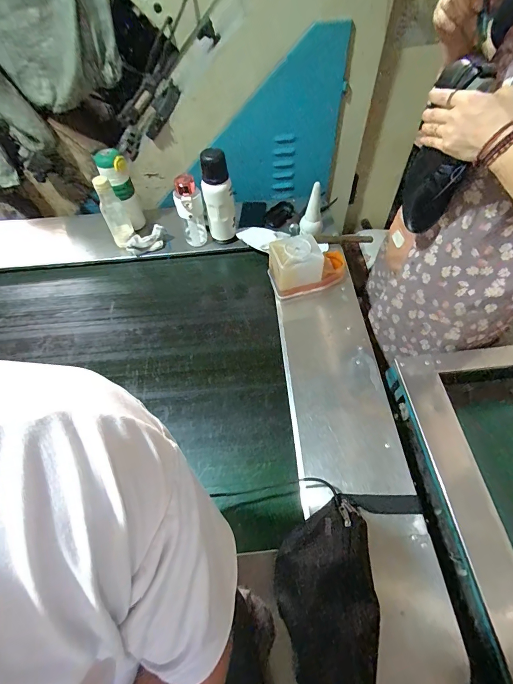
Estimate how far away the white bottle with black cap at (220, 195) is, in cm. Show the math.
Edge pixels: (209, 147), (226, 242)
Physical span ~ 25.8 cm
Span in the image = sqrt((226 - 209)**2 + (242 - 147)**2) = 97 px
Focal length ~ 340 px
Distance from the camera = focal length * physical span / span in the image = 340 * 25.8 / 97 = 90.4 cm
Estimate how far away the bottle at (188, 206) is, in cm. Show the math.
Edge pixels: (181, 174), (200, 247)
Physical span ~ 20.8 cm
Span in the image = sqrt((200 - 181)**2 + (247 - 174)**2) = 75 px
Distance from the camera = focal length * physical span / span in the image = 340 * 20.8 / 75 = 94.3 cm
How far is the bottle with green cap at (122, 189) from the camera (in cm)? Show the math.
Edge pixels: (103, 149), (143, 228)
Physical span ~ 25.1 cm
Span in the image = sqrt((143 - 103)**2 + (228 - 149)**2) = 89 px
Distance from the camera = focal length * physical span / span in the image = 340 * 25.1 / 89 = 95.9 cm
